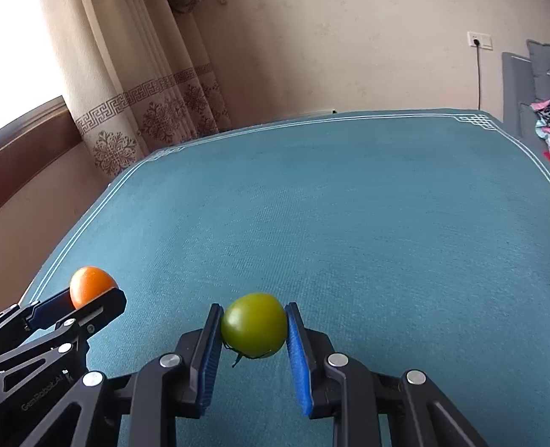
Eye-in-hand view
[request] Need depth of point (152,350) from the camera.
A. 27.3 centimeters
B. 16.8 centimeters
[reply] B
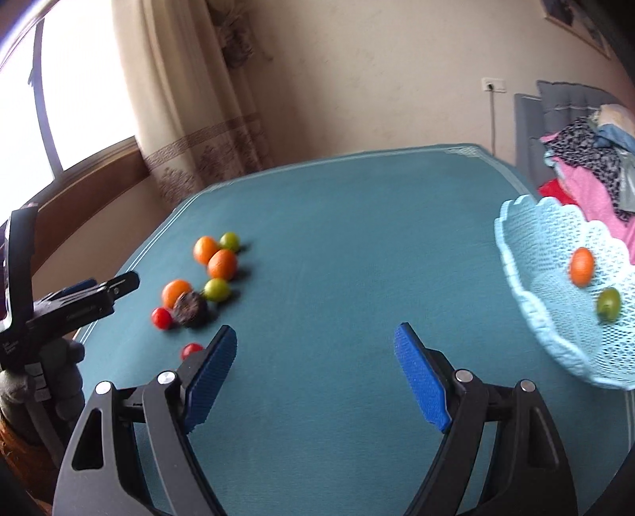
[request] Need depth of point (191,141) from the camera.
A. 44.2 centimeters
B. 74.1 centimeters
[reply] B
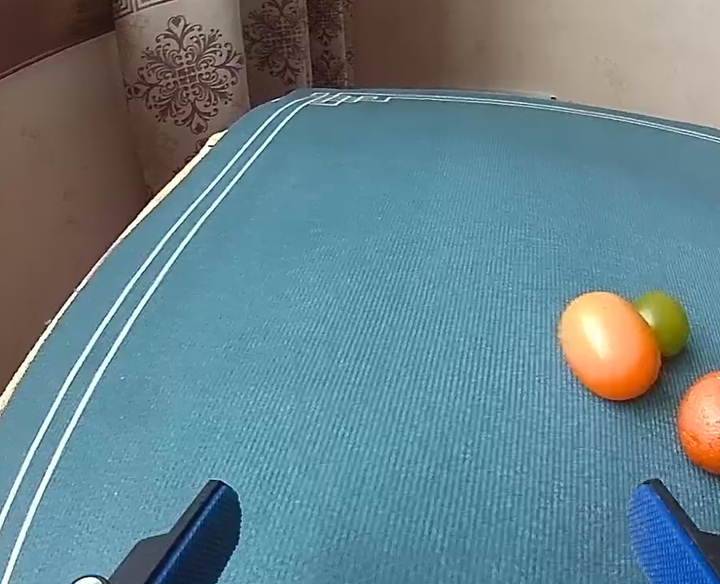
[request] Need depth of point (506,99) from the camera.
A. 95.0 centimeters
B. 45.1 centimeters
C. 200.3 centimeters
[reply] B
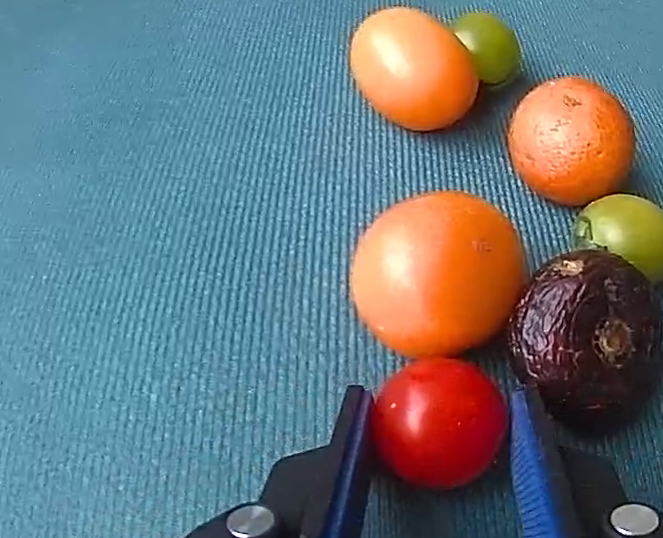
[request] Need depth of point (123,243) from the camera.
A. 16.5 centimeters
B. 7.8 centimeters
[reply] A
